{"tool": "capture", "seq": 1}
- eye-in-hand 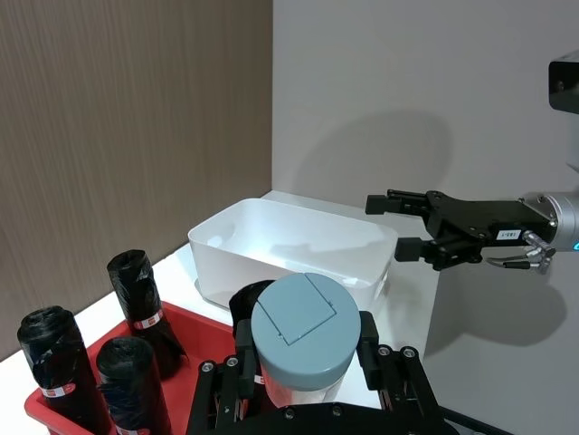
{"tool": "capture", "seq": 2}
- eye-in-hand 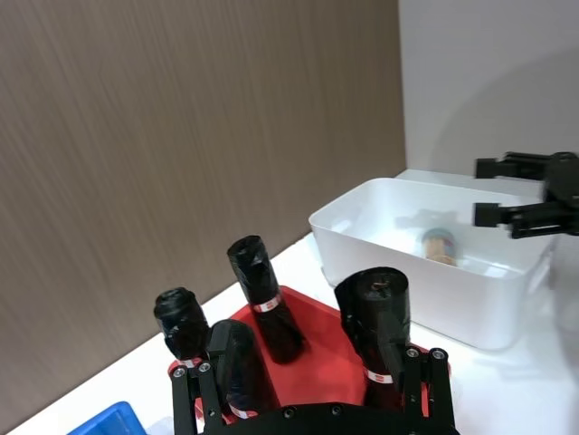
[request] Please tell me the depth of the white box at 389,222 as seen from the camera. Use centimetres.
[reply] Looks like 65.4 cm.
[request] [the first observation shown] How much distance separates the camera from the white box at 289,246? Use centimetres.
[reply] Approximately 69.3 cm.
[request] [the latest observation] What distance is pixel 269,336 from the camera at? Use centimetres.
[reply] Its depth is about 42.3 cm.
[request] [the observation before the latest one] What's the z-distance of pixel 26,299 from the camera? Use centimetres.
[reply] Maybe 47.3 cm.
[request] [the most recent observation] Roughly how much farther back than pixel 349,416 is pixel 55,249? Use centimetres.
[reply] Pixel 55,249 sits 30.5 cm further back.
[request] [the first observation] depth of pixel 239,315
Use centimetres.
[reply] About 32.2 cm.
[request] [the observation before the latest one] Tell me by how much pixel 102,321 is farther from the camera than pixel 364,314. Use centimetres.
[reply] Pixel 102,321 is 36.5 cm farther back.
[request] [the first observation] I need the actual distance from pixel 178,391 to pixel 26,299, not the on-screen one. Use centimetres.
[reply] Straight line: 24.6 cm.
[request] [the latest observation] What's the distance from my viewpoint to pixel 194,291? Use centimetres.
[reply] Roughly 57.9 cm.
